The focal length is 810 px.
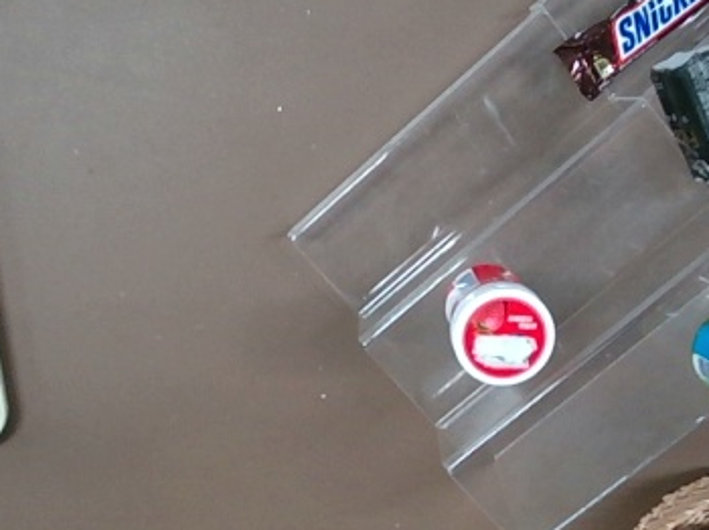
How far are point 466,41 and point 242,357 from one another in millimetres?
268

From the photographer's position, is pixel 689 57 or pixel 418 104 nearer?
pixel 689 57

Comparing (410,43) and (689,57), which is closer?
(689,57)

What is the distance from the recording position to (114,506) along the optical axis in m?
0.613

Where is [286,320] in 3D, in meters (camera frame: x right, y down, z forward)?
(-0.048, 0.040, 0.579)

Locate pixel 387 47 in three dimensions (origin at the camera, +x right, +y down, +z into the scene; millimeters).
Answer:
(23, -142, 542)

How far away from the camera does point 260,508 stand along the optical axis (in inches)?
23.86

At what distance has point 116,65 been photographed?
1.809ft

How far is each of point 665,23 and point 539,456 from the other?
278 mm

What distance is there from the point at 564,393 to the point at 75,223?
0.352m

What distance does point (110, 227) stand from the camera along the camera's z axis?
1.880ft

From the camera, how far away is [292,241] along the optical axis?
0.567m

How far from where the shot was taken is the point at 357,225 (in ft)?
1.849

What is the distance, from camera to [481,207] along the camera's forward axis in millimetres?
557

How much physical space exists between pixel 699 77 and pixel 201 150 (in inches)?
12.48

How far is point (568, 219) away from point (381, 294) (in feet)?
0.463

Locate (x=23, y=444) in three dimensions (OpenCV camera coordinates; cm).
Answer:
(-24.3, 13.3, 60.7)

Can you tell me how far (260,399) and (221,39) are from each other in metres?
0.249

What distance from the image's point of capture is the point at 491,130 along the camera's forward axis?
1.796ft

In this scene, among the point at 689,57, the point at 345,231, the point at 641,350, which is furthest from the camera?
the point at 345,231

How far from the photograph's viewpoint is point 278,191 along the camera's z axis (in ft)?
1.846

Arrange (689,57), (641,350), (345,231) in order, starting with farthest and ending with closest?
(345,231) > (641,350) > (689,57)
